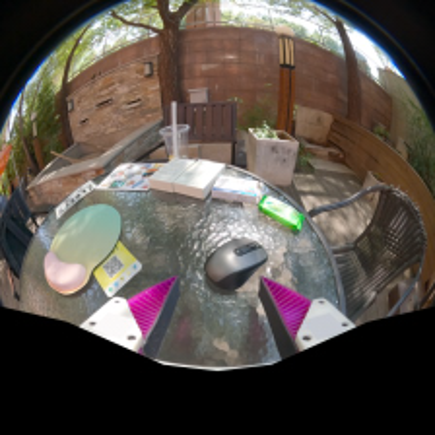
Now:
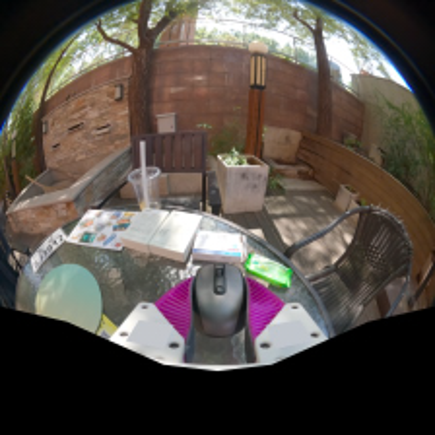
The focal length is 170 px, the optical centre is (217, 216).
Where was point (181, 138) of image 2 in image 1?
[212, 109]
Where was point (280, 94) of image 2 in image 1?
[311, 76]
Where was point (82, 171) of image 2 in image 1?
[112, 143]
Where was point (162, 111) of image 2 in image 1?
[193, 86]
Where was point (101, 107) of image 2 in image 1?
[131, 84]
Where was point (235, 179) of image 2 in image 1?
[265, 152]
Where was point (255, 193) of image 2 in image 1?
[284, 167]
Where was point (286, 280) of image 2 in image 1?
[297, 223]
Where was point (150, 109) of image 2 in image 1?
[181, 85]
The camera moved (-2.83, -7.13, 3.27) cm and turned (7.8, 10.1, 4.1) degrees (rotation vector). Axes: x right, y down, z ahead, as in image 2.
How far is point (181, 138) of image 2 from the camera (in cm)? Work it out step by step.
Match in image 1: (212, 109)
Lens distortion: too large to triangulate
Estimated depth ≈ 93.2 cm
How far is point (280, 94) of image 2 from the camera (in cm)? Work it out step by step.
Match in image 1: (311, 76)
Lens distortion: too large to triangulate
Estimated depth ≈ 251.9 cm
